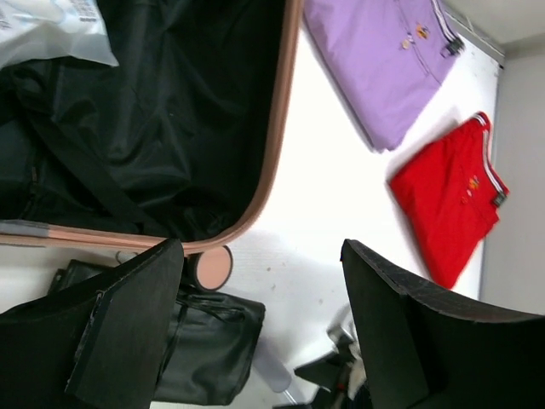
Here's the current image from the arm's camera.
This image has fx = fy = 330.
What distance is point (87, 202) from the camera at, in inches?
12.2 in

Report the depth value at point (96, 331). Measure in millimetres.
78 mm

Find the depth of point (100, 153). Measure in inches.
12.5 in

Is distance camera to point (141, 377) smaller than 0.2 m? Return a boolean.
true

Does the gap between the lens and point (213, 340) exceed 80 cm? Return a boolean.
false

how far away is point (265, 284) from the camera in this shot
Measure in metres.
0.448 m

